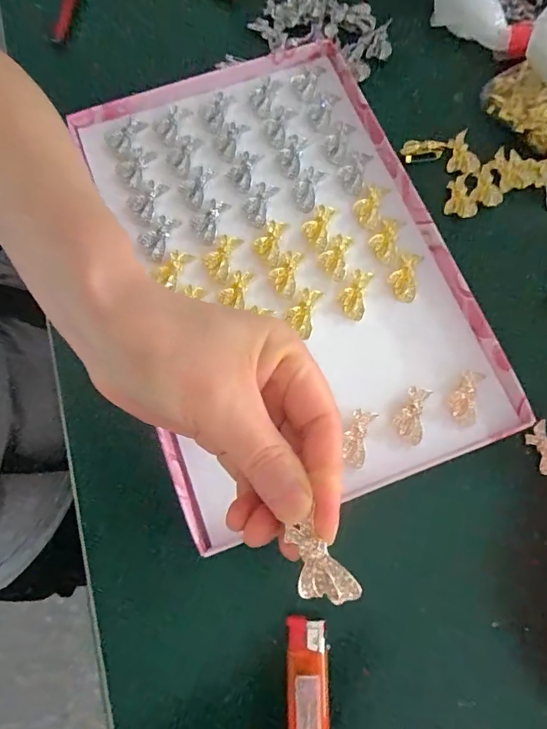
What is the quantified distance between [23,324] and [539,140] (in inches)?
14.92

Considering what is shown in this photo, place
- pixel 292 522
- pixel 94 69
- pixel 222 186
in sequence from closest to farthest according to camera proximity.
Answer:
1. pixel 292 522
2. pixel 222 186
3. pixel 94 69

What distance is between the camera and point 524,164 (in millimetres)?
315

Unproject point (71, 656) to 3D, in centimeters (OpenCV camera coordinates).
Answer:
(-40.1, 58.1, 95.6)

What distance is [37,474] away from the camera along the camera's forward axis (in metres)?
0.379

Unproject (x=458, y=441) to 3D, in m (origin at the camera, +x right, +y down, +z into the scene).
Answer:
(0.101, 0.042, 0.262)

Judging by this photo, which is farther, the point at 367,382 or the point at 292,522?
the point at 367,382

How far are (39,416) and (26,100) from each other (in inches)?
8.77

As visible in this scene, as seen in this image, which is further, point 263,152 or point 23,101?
point 263,152

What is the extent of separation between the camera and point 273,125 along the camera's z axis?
319 mm

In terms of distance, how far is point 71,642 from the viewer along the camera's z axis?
95.9 centimetres

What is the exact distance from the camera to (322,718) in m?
0.232

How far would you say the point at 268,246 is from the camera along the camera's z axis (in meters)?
0.298

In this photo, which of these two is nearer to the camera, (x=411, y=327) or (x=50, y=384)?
(x=411, y=327)

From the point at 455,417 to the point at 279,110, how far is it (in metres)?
0.228

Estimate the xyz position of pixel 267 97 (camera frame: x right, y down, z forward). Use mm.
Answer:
(-4, -179, 320)

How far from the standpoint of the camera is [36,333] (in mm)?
354

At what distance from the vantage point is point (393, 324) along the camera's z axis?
279mm

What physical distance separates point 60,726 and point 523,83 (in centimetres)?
121.1

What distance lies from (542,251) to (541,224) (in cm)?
1.9

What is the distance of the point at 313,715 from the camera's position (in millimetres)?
231

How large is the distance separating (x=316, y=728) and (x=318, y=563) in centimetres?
12.6

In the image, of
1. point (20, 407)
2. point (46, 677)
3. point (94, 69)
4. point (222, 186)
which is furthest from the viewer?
point (46, 677)
